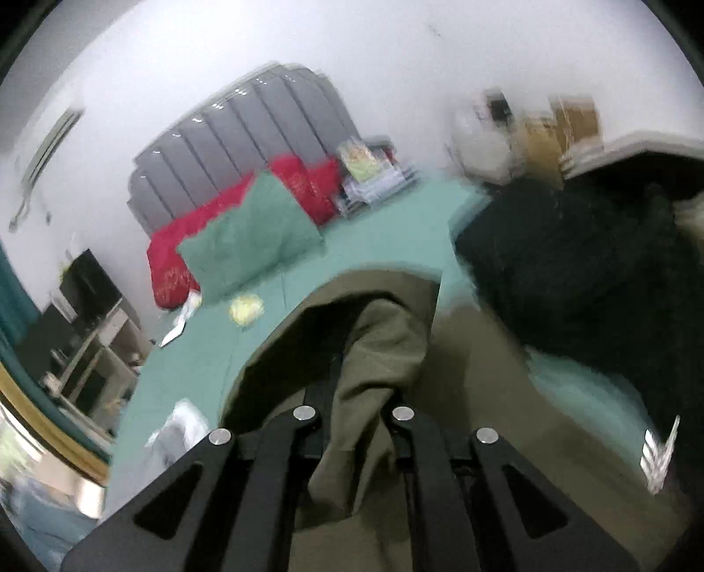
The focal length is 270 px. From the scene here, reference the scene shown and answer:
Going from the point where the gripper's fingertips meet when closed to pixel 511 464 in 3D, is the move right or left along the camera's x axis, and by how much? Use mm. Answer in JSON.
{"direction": "right", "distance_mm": 44}

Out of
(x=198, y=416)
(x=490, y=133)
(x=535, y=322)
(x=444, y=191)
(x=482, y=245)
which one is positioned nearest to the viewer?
(x=535, y=322)

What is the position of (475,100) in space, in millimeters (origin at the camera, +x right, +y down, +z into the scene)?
(891, -1369, 1425)

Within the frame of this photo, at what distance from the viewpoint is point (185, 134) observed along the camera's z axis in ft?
3.867

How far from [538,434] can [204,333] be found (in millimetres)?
948

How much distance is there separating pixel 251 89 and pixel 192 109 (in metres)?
0.379

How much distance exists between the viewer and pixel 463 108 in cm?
152.5

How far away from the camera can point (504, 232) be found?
381mm

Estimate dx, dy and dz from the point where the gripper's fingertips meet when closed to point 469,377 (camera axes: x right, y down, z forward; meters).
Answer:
(0.158, 0.079, 0.197)

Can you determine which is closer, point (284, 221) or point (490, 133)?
point (284, 221)

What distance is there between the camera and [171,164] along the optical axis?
123.5 centimetres

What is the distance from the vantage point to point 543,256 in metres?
0.303

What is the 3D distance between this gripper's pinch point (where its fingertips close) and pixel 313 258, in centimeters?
76.9

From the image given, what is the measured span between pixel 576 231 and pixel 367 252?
550 millimetres

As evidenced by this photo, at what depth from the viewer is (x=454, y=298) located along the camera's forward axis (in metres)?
0.462

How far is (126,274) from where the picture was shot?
1.439 meters

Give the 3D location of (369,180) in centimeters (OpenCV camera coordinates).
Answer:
(8.0, -46.6, 106.8)

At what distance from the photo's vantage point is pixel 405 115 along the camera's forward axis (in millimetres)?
1544

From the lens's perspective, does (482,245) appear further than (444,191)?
No

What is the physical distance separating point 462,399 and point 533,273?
19.4 centimetres

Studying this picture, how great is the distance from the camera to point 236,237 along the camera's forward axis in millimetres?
970

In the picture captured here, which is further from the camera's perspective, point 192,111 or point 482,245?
point 192,111

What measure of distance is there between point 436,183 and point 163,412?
1.200 metres

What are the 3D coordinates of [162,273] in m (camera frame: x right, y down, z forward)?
(-0.973, -0.093, 1.151)

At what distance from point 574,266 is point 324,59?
69.84 inches

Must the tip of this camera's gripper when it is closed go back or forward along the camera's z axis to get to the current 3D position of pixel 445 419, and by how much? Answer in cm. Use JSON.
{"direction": "forward", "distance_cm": 17.0}

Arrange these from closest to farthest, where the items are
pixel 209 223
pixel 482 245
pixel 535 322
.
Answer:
pixel 535 322
pixel 482 245
pixel 209 223
